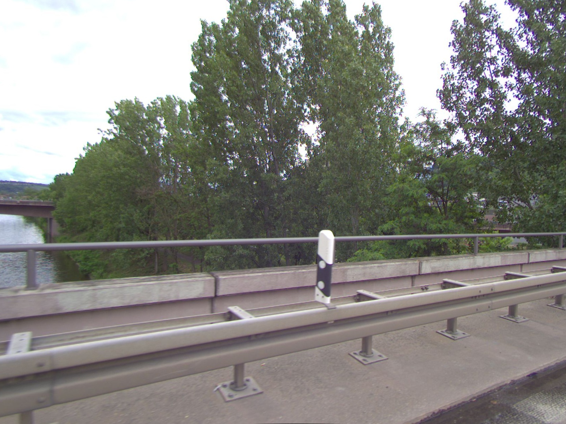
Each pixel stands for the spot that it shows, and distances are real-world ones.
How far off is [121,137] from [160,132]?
27.1ft

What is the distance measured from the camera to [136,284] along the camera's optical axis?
49111 millimetres

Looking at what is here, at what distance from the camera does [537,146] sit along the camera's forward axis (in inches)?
428

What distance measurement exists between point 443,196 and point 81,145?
243ft

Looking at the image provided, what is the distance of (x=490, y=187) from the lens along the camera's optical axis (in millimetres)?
12880

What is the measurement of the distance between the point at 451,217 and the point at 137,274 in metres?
48.2

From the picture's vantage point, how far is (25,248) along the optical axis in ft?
9.33

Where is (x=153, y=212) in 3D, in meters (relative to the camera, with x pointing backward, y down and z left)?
(-50.62, 0.11, 18.33)

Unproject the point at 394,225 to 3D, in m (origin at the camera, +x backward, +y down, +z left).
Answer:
(-13.39, 0.49, -4.34)

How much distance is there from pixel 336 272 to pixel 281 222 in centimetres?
999

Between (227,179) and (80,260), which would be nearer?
(227,179)

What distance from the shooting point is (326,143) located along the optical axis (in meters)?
17.1

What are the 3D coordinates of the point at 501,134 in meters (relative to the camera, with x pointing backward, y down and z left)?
(-14.25, -3.13, -9.19)

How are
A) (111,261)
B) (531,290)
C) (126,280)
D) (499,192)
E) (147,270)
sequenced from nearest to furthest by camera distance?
1. (531,290)
2. (499,192)
3. (126,280)
4. (147,270)
5. (111,261)

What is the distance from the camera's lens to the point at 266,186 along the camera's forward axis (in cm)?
2425

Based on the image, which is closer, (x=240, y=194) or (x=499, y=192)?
(x=499, y=192)

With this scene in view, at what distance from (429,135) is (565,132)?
4700mm

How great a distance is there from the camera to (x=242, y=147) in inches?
929

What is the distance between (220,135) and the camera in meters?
26.6

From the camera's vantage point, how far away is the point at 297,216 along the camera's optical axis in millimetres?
22840

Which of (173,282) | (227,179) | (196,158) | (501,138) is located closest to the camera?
(501,138)

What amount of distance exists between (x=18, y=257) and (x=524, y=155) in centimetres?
1417
